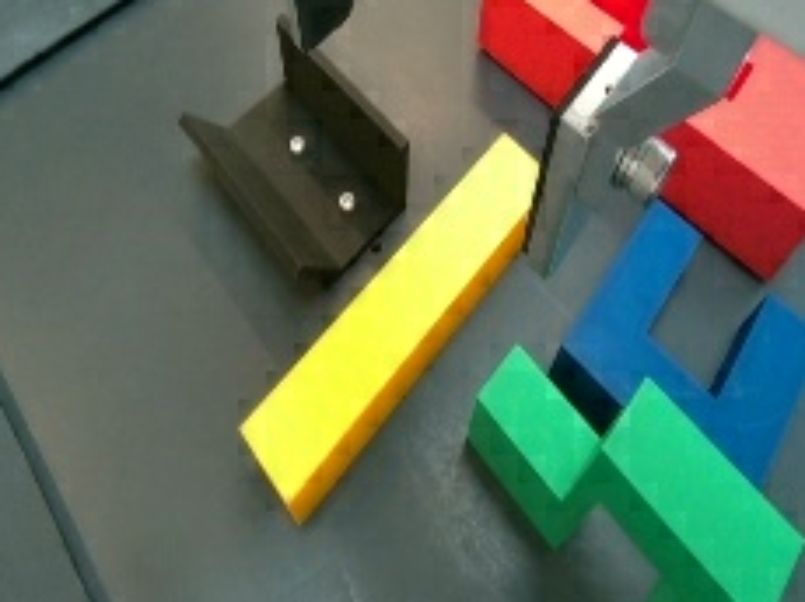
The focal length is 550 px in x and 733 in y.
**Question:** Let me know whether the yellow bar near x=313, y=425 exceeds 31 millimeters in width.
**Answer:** yes

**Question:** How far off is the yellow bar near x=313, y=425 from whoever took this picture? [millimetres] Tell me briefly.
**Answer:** About 259 millimeters from the camera.

